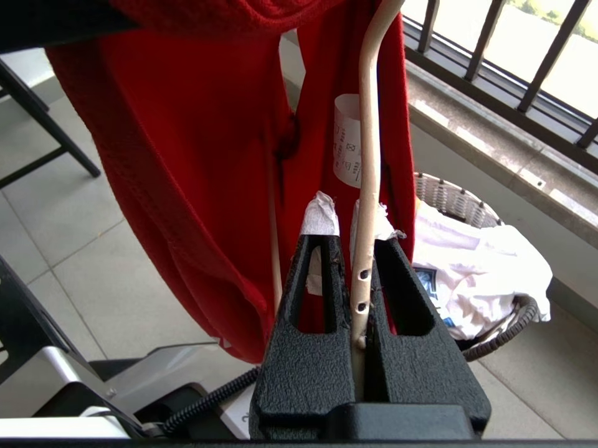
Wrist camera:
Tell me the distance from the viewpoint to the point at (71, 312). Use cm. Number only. 100.6
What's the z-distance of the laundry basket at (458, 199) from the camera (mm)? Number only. 702
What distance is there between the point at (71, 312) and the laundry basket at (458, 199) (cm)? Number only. 93.5
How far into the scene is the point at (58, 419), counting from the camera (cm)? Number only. 33.7
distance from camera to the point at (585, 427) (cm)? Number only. 77.3
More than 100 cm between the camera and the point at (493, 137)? No
